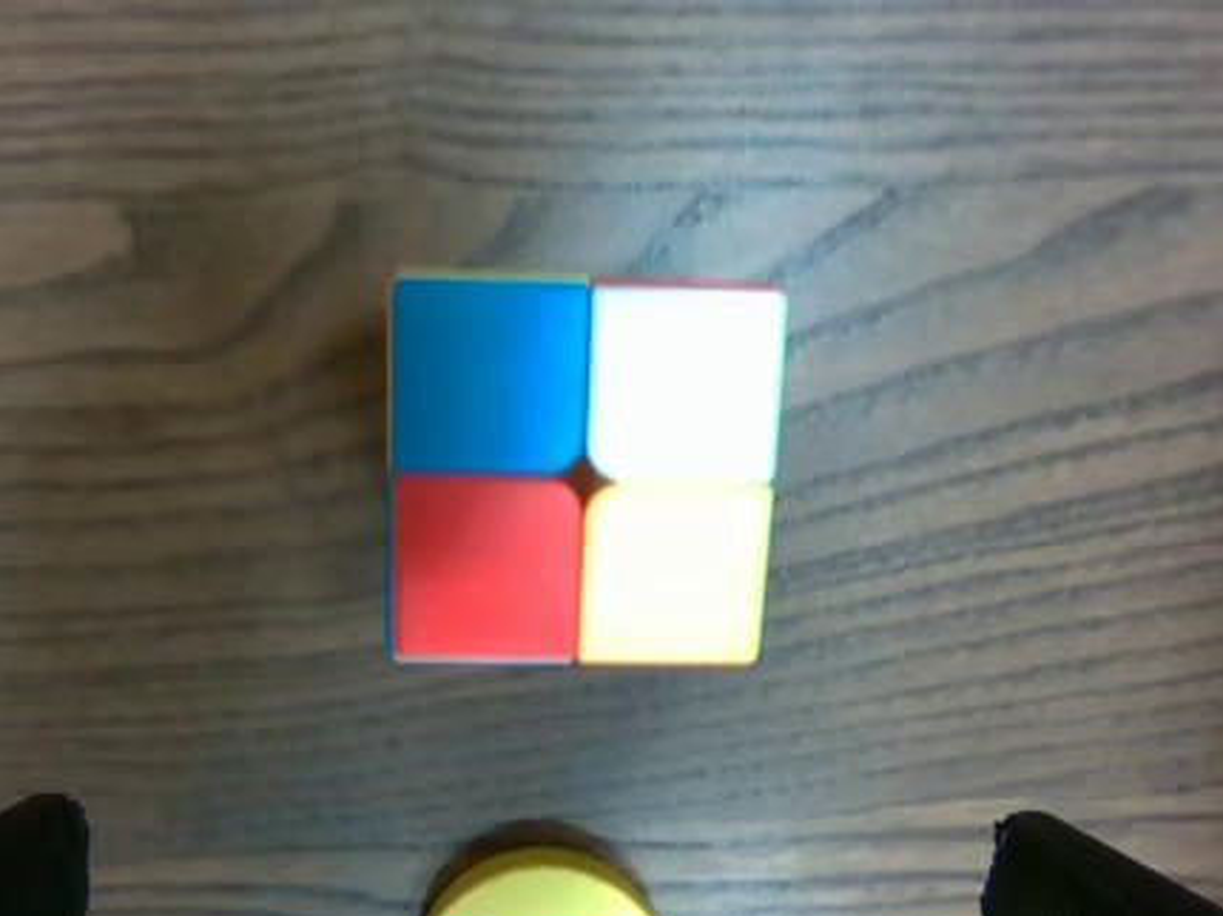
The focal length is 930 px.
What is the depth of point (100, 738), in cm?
17.4
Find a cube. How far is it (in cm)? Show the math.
Position in the image: (581, 388)
Endpoints: (391, 467), (775, 472)
Size in pixels = sqrt((775 - 391)^2 + (472 - 467)^2) = 384 px
Real size ≈ 4.9 cm
Depth = focal length * real size / size in pixels = 930 * 4.9 / 384 = 11.9 cm
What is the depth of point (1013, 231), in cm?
16.5
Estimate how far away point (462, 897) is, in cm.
17.5
